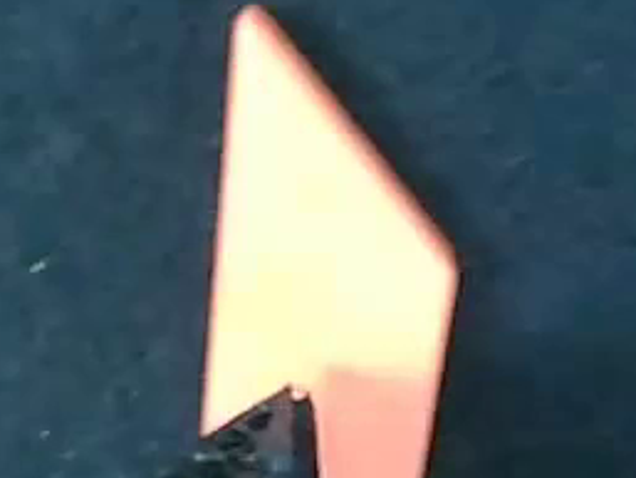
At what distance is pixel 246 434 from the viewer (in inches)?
4.69

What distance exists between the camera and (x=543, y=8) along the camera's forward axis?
11.9 centimetres

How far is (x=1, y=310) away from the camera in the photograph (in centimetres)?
13.4

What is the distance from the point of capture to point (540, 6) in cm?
11.9

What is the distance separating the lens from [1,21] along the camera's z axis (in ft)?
0.398

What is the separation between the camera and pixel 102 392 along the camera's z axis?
0.138 metres

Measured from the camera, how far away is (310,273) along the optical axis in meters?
0.127

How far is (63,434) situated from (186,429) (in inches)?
0.59

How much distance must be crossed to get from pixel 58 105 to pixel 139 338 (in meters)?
0.029

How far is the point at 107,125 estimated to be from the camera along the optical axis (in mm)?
125

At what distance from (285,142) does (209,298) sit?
23mm

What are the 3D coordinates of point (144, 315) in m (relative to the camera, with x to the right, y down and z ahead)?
(-0.020, 0.009, 0.134)

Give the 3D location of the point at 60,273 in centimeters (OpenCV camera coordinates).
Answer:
(-3.0, 0.4, 13.2)

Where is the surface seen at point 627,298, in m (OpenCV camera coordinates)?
(0.037, 0.007, 0.132)

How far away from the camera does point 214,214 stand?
0.129m

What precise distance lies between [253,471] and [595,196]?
1.94 inches

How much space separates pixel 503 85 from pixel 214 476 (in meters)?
0.052

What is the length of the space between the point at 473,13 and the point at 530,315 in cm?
3.7
